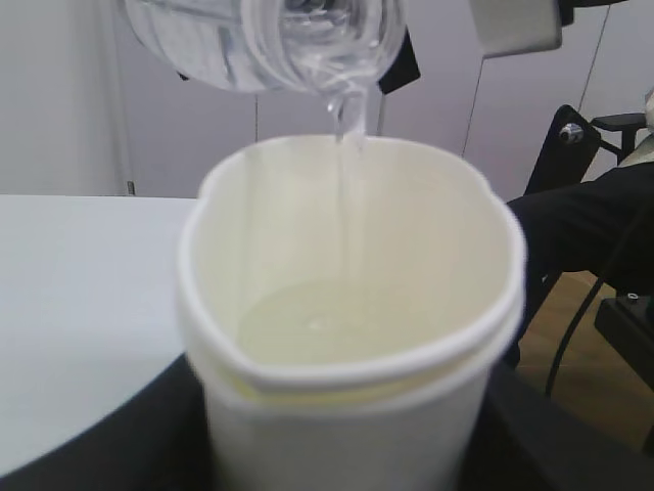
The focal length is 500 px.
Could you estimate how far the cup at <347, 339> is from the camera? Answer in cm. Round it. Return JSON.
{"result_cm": 13}

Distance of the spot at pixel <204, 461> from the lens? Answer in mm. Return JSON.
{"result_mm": 88}

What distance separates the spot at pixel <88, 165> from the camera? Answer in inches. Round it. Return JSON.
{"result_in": 49}

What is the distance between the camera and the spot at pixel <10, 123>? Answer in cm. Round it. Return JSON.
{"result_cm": 88}

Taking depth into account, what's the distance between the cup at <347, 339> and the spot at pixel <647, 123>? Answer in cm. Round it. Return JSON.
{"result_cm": 129}

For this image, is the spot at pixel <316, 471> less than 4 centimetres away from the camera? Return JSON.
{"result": false}

